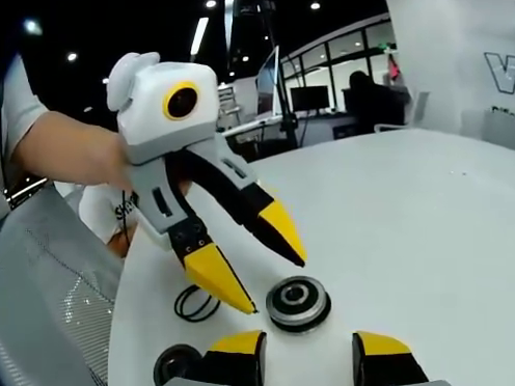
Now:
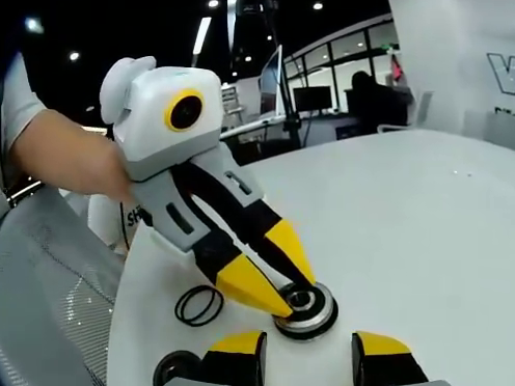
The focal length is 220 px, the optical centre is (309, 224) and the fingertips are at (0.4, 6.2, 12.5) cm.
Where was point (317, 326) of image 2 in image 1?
[310, 319]
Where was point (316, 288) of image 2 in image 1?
[309, 283]
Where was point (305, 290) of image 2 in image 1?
[299, 284]
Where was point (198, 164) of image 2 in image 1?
[195, 151]
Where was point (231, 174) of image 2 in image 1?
[226, 161]
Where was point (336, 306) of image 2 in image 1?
[329, 300]
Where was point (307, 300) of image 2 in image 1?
[301, 294]
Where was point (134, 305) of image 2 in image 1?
[134, 302]
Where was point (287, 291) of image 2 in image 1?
[282, 286]
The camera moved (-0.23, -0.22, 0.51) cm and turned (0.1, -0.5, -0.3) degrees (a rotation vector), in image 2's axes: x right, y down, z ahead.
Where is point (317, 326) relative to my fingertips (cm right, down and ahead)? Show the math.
In image 1: (310, 319)
Lens distortion: small
Without the rotation = (310, 319) rotated by (-0.1, 0.5, 0.3) degrees = (311, 319)
Shift in y = 319 - 326 = -7 px, too small to triangulate
Estimated depth ≈ 12.3 cm
Right of the camera ≈ 0.5 cm
Down from the camera ≈ 6.2 cm
Offset = (right, down, depth) - fingertips = (0.5, 6.2, 12.3) - (0.4, 6.2, 12.5) = (0.1, 0.0, -0.2) cm
Between the fingers? yes
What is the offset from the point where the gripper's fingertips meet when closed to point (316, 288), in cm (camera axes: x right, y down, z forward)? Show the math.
In image 1: (309, 283)
Lens distortion: small
Without the rotation = (309, 283) rotated by (-0.1, 0.5, 0.3) degrees = (311, 283)
Shift in x = 311 - 316 = -5 px, too small to triangulate
Estimated depth ≈ 14.1 cm
Right of the camera ≈ 0.5 cm
Down from the camera ≈ 4.3 cm
Offset = (right, down, depth) - fingertips = (0.5, 4.3, 14.1) - (0.4, 6.2, 12.5) = (0.1, -1.9, 1.6) cm
Between the fingers? no
